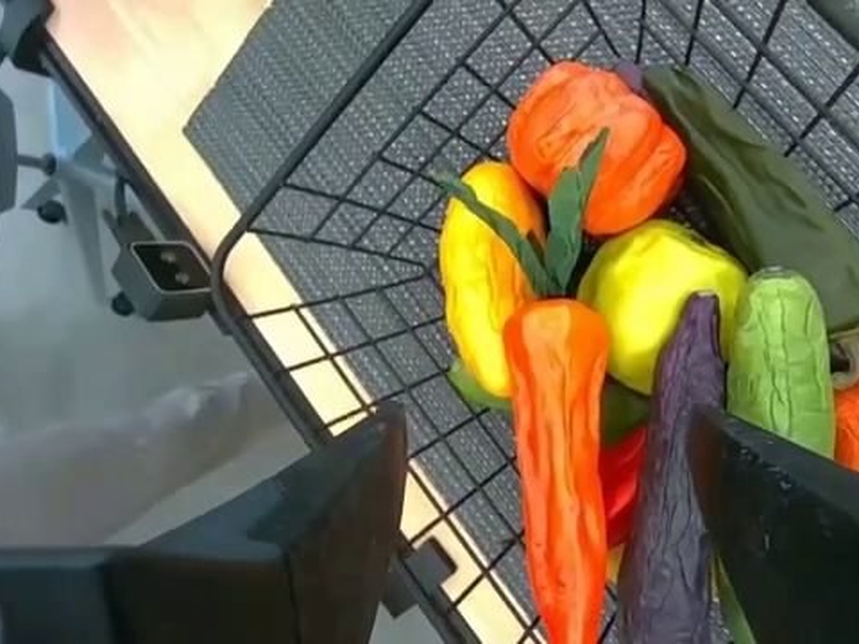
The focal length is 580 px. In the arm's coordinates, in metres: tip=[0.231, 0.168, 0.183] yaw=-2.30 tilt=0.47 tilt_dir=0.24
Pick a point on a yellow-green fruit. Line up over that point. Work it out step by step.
Yellow-green fruit: at (659, 294)
Going straight down, the gripper lands at: (653, 345)
Offset right in the image ~ 0.001 m
Offset up in the image ~ 0.020 m
Image right, in the arm's axes = (cos(yaw), sin(yaw)) = (cos(-2.30), sin(-2.30)) = (-0.666, -0.746)
Image up, in the arm's axes = (-sin(yaw), cos(yaw)) = (0.746, -0.666)
Move = offset right * image right + offset up * image up = 0.001 * (-0.666, -0.746) + 0.020 * (0.746, -0.666) = (0.014, -0.014) m
New position = tip + move = (0.231, 0.168) + (0.014, -0.014) = (0.245, 0.154) m
Length of the move = sqrt(0.014**2 + (-0.014)**2) = 0.01980 m
Lined up already (within 0.02 m)? 0.01980 < 0.02, so yes
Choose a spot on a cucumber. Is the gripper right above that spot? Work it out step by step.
Cucumber: at (782, 365)
Going straight down, the gripper lands at: (653, 345)
Offset right in the image ~ 0.044 m
Offset up in the image ~ -0.001 m
Image right, in the arm's axes = (cos(yaw), sin(yaw)) = (cos(-2.30), sin(-2.30)) = (-0.666, -0.746)
Image up, in the arm's axes = (-sin(yaw), cos(yaw)) = (0.746, -0.666)
Move = offset right * image right + offset up * image up = 0.044 * (-0.666, -0.746) + (-0.001) * (0.746, -0.666) = (-0.030, -0.032) m
New position = tip + move = (0.231, 0.168) + (-0.030, -0.032) = (0.201, 0.136) m
Length of the move = sqrt((-0.030)**2 + (-0.032)**2) = 0.044 m
Lined up (within 0.02 m)? 0.044 >= 0.02, so no
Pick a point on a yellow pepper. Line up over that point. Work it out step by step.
Yellow pepper: at (475, 260)
Going straight down, the gripper lands at: (653, 345)
Offset right in the image ~ -0.077 m
Offset up in the image ~ 0.033 m
Image right, in the arm's axes = (cos(yaw), sin(yaw)) = (cos(-2.30), sin(-2.30)) = (-0.666, -0.746)
Image up, in the arm's axes = (-sin(yaw), cos(yaw)) = (0.746, -0.666)
Move = offset right * image right + offset up * image up = -0.077 * (-0.666, -0.746) + 0.033 * (0.746, -0.666) = (0.076, 0.035) m
New position = tip + move = (0.231, 0.168) + (0.076, 0.035) = (0.307, 0.203) m
Length of the move = sqrt(0.076**2 + 0.035**2) = 0.084 m
Lined up already (within 0.02 m)? 0.084 >= 0.02, so no
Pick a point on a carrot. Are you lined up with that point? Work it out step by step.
Carrot: at (562, 446)
Going straight down, the gripper lands at: (653, 345)
Offset right in the image ~ -0.029 m
Offset up in the image ~ -0.037 m
Image right, in the arm's axes = (cos(yaw), sin(yaw)) = (cos(-2.30), sin(-2.30)) = (-0.666, -0.746)
Image up, in the arm's axes = (-sin(yaw), cos(yaw)) = (0.746, -0.666)
Move = offset right * image right + offset up * image up = -0.029 * (-0.666, -0.746) + (-0.037) * (0.746, -0.666) = (-0.008, 0.046) m
New position = tip + move = (0.231, 0.168) + (-0.008, 0.046) = (0.223, 0.214) m
Length of the move = sqrt((-0.008)**2 + 0.046**2) = 0.047 m
Lined up (within 0.02 m)? 0.047 >= 0.02, so no
